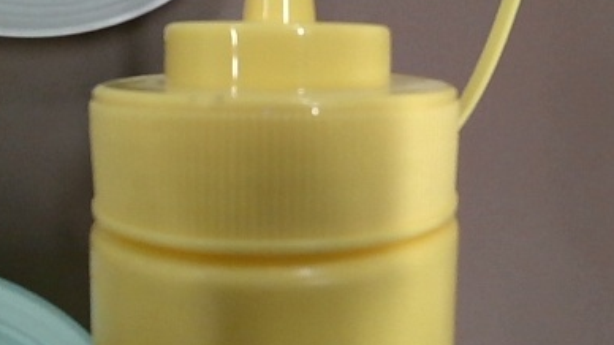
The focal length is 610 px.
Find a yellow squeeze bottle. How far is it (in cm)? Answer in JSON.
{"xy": [276, 233], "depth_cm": 7.4}
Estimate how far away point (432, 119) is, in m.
0.088
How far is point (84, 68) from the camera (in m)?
0.262
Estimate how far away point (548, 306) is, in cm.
31.2
